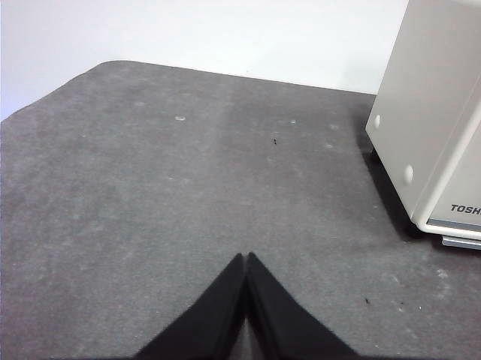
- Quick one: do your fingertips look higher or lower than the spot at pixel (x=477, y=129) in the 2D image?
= lower
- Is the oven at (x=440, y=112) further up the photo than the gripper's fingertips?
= yes
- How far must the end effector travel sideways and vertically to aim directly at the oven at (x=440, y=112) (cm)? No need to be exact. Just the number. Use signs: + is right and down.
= [16, -2]
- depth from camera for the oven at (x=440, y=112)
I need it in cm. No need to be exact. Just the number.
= 28
